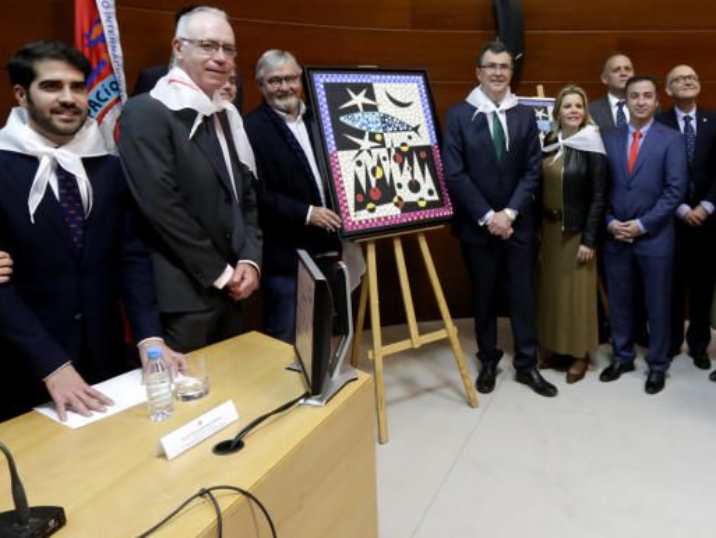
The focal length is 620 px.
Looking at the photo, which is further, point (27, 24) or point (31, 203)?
point (27, 24)

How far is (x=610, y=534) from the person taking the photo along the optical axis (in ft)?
6.84

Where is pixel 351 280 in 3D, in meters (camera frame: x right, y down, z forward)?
(-0.01, 0.04, 3.05)

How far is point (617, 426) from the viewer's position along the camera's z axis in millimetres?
2728

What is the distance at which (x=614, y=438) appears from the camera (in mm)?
2647

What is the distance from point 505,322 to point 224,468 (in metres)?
3.20

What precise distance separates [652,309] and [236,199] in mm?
2092

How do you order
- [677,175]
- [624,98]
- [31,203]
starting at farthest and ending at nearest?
[624,98], [677,175], [31,203]

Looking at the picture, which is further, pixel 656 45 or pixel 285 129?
pixel 656 45

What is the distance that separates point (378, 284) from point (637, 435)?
2.09m

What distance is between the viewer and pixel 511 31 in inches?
148

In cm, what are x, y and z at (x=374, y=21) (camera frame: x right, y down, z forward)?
(11, -159, 391)

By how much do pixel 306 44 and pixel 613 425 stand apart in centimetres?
277

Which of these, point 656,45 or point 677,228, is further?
point 656,45

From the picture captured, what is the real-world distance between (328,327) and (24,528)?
23.6 inches

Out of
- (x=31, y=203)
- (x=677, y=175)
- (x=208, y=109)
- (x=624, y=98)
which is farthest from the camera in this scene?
(x=624, y=98)

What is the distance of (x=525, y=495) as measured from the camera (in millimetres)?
2358

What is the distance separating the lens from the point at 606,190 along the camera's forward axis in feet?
9.79

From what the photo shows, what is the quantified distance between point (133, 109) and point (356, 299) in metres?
2.03

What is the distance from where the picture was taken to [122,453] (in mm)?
1388

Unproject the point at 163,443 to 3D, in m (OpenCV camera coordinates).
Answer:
(-0.36, 0.33, 1.35)

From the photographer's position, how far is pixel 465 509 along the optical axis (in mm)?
2330

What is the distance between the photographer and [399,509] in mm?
2389
